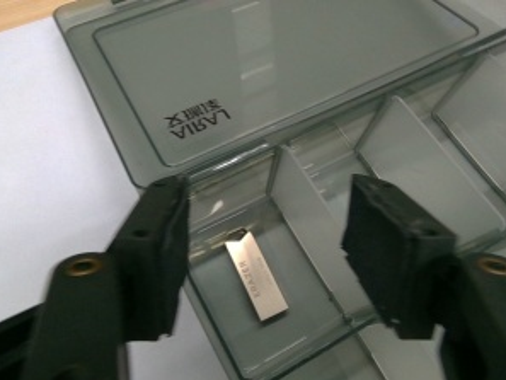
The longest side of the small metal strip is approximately 3.6 centimetres.
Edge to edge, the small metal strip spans 1.2 centimetres.
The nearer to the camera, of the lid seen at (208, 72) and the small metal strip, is the small metal strip.
